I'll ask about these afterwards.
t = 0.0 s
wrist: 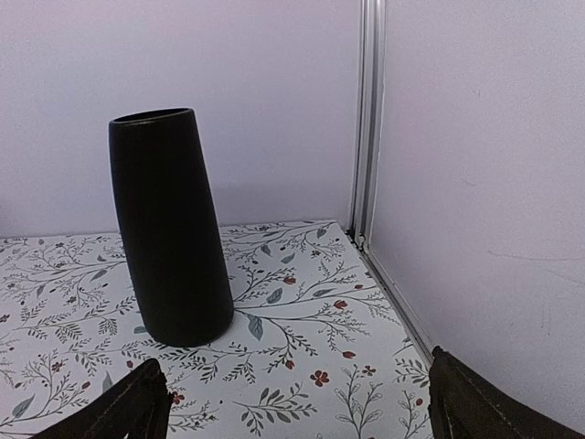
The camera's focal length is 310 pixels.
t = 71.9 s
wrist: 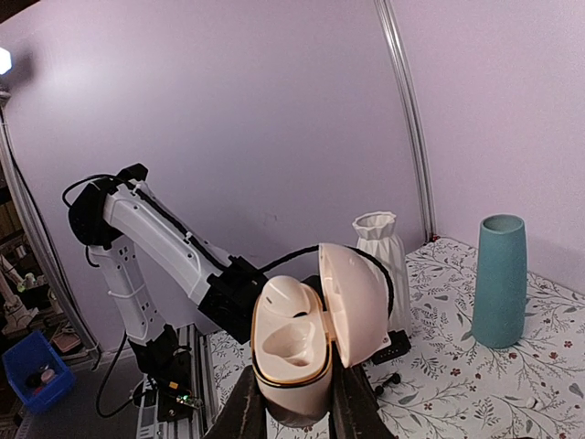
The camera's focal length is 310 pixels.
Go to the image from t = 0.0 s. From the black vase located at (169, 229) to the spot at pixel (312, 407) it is 18.2 cm.
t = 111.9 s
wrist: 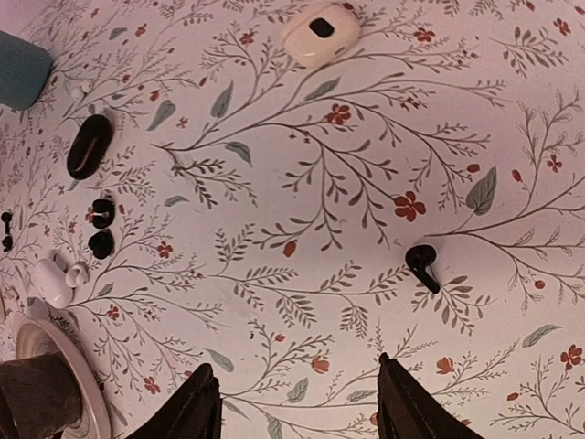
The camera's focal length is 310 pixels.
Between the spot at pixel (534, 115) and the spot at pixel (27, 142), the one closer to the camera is the spot at pixel (534, 115).
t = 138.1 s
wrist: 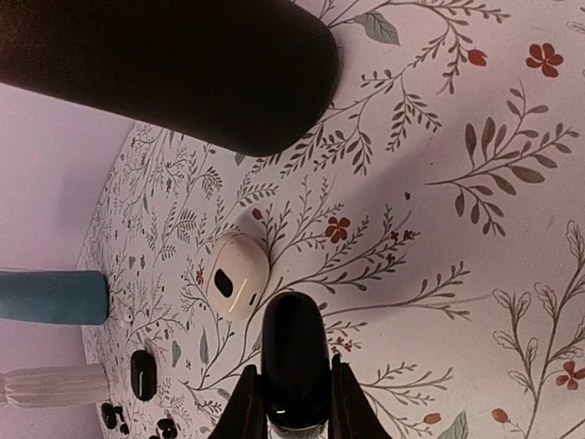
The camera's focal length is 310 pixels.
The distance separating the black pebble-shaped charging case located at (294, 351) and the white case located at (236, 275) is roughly 9.1 cm.
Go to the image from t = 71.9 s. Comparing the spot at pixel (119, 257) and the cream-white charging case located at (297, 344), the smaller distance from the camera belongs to the cream-white charging case located at (297, 344).
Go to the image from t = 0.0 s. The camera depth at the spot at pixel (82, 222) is 47.2 cm.
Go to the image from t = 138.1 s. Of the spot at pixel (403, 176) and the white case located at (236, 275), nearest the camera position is the spot at pixel (403, 176).
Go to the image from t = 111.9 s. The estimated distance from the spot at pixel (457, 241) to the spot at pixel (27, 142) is 50.7 cm.
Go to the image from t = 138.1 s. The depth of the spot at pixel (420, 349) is 11.8 cm.
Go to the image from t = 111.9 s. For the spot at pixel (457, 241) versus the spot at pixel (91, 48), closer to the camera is the spot at pixel (457, 241).
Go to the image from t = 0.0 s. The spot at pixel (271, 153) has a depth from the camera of 48.1 cm.
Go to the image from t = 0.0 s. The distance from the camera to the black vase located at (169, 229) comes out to 22.5 cm.
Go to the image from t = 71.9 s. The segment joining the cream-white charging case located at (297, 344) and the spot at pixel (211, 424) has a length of 3.3 cm.
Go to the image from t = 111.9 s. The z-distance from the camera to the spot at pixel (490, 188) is 16.7 cm.
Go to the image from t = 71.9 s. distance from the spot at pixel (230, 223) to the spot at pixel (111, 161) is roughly 31.6 cm
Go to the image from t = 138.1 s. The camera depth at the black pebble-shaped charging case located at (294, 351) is 8.8 cm.
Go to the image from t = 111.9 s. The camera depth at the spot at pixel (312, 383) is 18.8 cm.
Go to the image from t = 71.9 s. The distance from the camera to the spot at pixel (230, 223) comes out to 72.7 cm.
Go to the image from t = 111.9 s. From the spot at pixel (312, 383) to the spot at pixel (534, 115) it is 23.6 cm.
